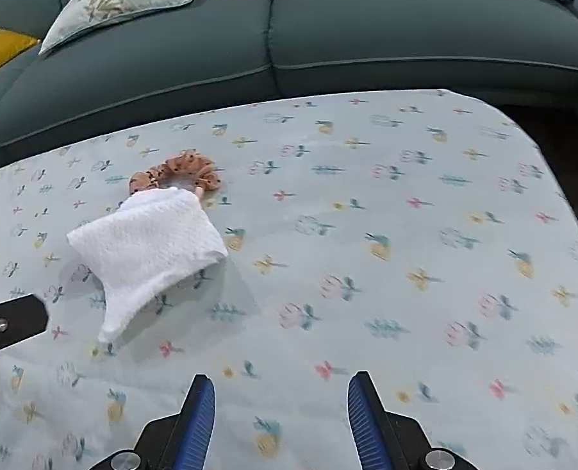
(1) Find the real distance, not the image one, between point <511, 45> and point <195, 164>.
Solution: roughly 68.8 cm
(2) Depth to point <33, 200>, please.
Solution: roughly 36.1 cm
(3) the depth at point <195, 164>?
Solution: roughly 31.0 cm
